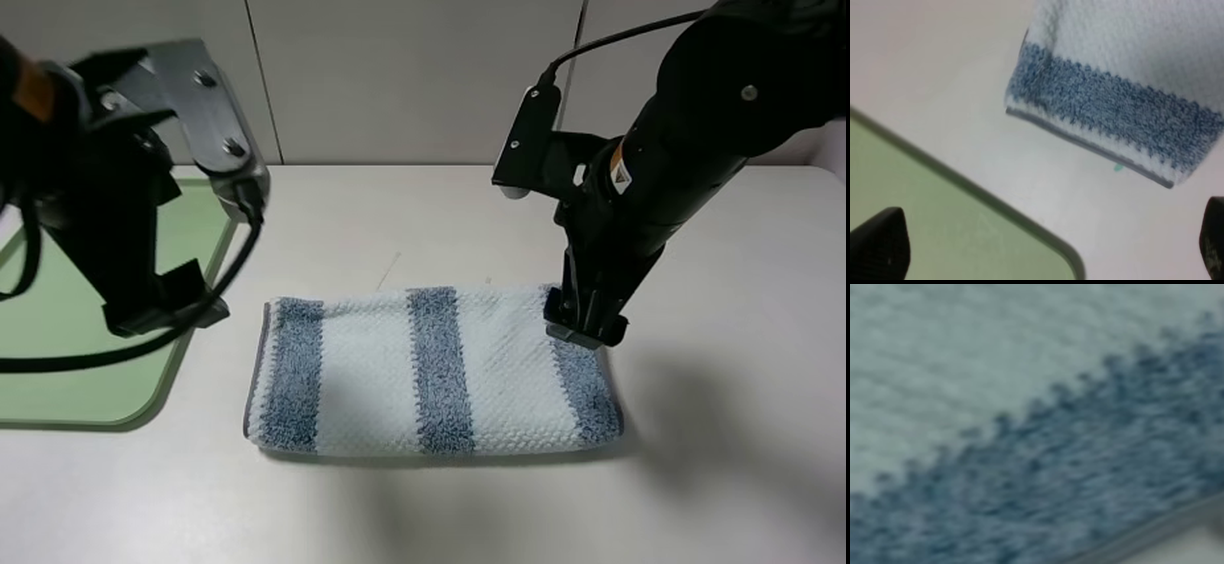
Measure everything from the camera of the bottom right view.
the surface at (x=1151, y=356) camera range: 223 millimeters
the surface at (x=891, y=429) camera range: 210 millimeters
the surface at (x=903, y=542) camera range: 215 millimeters
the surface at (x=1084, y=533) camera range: 228 millimeters
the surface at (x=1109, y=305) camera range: 217 millimeters
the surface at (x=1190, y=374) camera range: 225 millimeters
